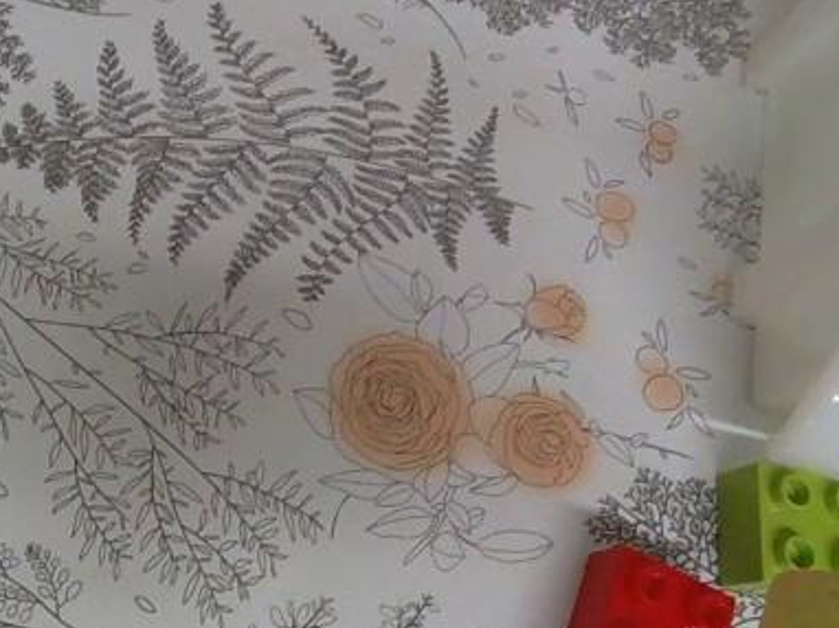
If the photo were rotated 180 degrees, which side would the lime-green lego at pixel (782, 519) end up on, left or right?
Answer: Left
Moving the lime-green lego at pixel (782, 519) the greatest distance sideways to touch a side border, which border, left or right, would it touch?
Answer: Left
